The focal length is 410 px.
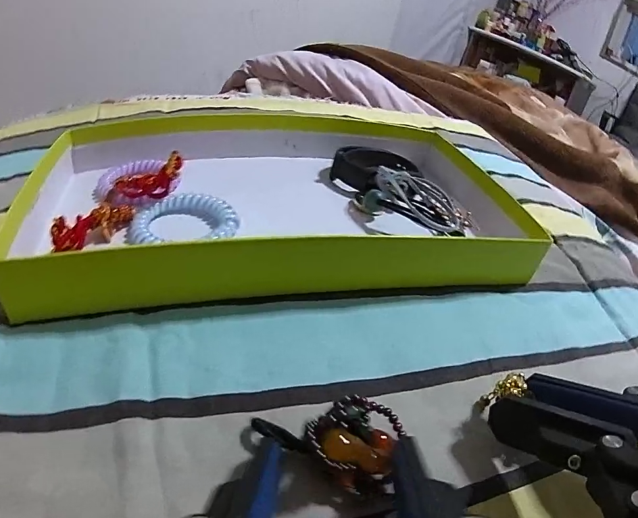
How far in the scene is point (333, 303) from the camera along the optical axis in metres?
0.181

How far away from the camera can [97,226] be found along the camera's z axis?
18.6cm

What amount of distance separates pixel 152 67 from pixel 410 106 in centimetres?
93.6

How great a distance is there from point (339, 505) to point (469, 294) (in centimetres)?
13.6

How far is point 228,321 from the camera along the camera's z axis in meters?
0.162

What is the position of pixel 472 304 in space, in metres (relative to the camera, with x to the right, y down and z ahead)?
(0.080, 0.021, 0.200)

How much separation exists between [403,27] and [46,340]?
81.39 inches

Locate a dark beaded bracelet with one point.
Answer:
(356,450)

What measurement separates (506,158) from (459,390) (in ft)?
1.136

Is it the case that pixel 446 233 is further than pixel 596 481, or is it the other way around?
pixel 446 233

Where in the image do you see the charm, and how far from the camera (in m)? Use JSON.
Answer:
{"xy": [510, 383], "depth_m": 0.137}

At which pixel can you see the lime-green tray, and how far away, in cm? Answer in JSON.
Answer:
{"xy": [273, 280], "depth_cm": 16.8}

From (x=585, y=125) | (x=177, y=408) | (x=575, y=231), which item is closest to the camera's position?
(x=177, y=408)

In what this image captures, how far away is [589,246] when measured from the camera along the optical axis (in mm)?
285

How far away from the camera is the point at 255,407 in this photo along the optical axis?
0.436 ft

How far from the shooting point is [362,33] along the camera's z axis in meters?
1.617

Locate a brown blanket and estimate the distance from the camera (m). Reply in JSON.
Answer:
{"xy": [603, 167], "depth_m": 0.625}

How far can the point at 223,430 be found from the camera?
0.405 feet

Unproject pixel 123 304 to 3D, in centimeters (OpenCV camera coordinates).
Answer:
(-8.1, 1.5, 15.3)

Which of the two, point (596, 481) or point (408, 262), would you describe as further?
point (408, 262)

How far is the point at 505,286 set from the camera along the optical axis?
219mm
